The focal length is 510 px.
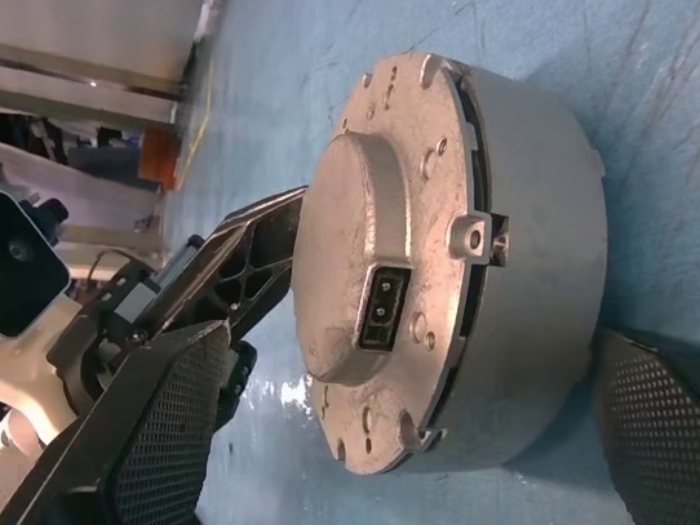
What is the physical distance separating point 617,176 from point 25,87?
1.072 m

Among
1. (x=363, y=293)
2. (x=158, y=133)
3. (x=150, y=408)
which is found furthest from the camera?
(x=158, y=133)

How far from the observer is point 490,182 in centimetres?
7.9

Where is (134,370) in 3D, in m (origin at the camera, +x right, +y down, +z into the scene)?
(-0.033, 0.016, 0.076)

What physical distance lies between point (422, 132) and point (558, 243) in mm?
30

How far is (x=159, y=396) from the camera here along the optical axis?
7.0cm

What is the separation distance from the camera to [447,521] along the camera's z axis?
0.139 metres

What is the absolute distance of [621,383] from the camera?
0.080m

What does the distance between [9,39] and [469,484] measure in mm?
1034

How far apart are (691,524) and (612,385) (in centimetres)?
2.2

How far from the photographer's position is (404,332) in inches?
3.61

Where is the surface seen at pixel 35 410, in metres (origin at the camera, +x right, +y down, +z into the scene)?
(-0.107, 0.051, 0.169)

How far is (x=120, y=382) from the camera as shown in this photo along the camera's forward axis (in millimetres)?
74

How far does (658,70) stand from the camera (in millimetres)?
99

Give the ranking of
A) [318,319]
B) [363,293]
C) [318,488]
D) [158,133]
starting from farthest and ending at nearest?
[158,133] → [318,488] → [318,319] → [363,293]

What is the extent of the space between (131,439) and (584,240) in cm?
7.5

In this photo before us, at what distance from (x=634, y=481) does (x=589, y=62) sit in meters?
0.088

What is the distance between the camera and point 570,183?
0.084m

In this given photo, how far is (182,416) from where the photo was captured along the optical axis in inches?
3.08

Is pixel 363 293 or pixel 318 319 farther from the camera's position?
pixel 318 319

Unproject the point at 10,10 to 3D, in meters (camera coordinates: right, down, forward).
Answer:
(-0.537, -0.400, 0.801)

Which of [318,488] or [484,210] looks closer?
[484,210]

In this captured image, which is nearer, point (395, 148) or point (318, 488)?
point (395, 148)
